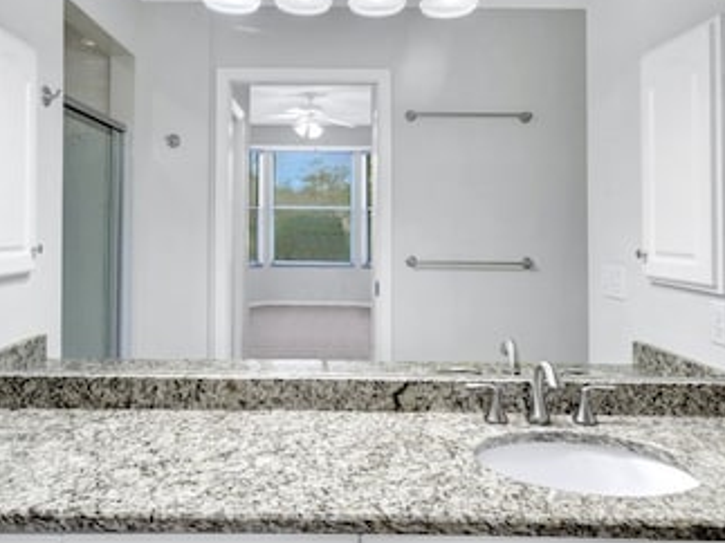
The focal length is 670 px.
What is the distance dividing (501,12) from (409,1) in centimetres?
24

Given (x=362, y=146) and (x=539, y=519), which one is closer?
(x=539, y=519)

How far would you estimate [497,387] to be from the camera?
5.46ft

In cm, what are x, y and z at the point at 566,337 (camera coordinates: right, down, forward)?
(52, 17, 179)

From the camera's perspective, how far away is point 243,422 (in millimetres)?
1589

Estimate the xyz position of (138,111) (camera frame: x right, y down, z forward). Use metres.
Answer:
(-0.60, -0.43, 1.73)

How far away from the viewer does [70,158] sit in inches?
67.1

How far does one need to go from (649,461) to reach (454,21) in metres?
1.13

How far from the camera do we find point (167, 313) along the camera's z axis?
5.74 ft

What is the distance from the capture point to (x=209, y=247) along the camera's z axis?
1751 millimetres

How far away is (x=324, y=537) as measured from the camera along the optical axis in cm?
111

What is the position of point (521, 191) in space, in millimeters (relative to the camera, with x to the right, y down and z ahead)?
(410, -212, 1781)

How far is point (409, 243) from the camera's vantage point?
1.77 m

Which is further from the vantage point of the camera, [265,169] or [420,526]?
[265,169]

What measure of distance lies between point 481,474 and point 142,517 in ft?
2.00

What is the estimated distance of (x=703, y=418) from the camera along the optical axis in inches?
67.7

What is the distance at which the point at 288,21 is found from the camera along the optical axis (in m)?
1.69

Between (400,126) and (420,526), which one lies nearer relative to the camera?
(420,526)

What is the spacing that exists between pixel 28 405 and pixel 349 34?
1245mm

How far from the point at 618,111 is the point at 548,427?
2.68 ft

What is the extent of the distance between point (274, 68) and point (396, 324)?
2.43 ft
